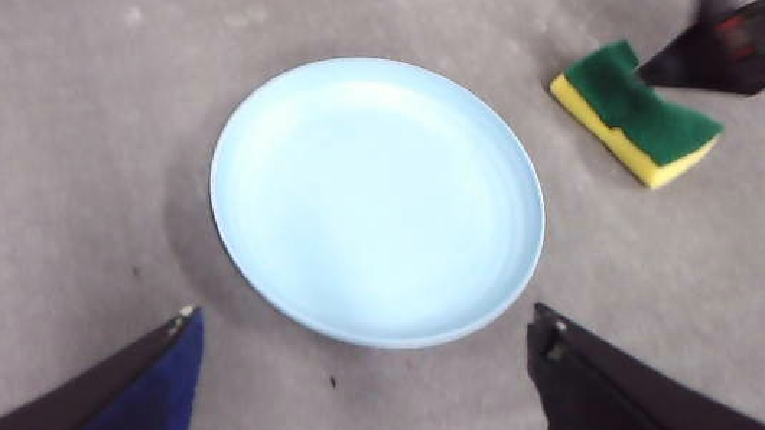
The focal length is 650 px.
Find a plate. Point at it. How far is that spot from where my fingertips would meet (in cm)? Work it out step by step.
Where the fingertips would meet: pixel (365, 328), depth ≈ 13.3 cm
Plate: pixel (377, 199), depth ≈ 40.8 cm
Ahead = object depth − fingertip depth = 40.8 − 13.3 = 27.5 cm
Right of the fingertips ≈ 0.7 cm
Down from the fingertips ≈ -2.4 cm
Straight-line distance = √(ahead² + right² + down²) = √(27.5² + 0.7² + (-2.4)²) = 27.6 cm
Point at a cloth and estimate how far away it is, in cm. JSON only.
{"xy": [635, 114], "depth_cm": 45.2}
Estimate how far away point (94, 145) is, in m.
0.402
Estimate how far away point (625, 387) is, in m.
0.095
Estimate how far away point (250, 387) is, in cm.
33.9
